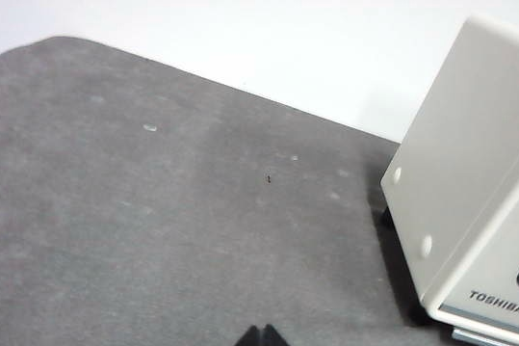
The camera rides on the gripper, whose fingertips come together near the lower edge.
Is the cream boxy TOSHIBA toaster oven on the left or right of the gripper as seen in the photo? right
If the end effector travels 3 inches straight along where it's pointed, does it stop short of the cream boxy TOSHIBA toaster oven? Yep
